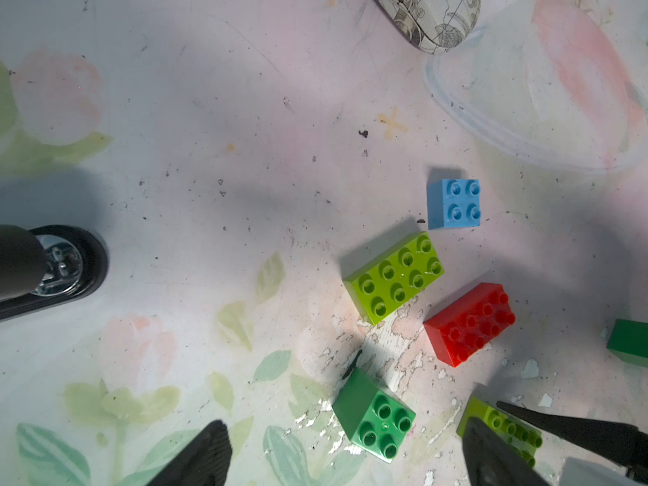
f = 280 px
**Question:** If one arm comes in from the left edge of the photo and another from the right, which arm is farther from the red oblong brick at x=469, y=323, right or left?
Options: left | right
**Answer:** left

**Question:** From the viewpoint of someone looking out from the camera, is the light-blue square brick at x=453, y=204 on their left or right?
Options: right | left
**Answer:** right

